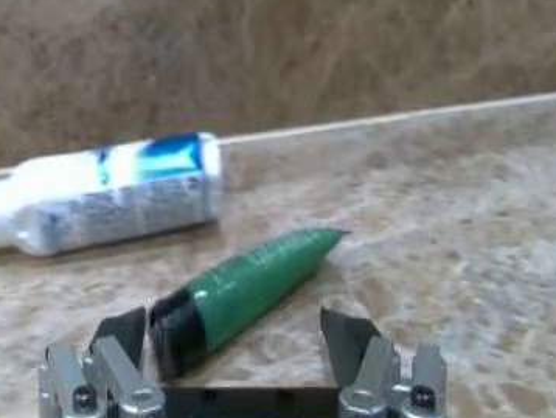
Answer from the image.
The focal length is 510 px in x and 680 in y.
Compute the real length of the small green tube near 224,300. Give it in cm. 9.5 cm
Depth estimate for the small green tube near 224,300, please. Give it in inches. 8.7 in
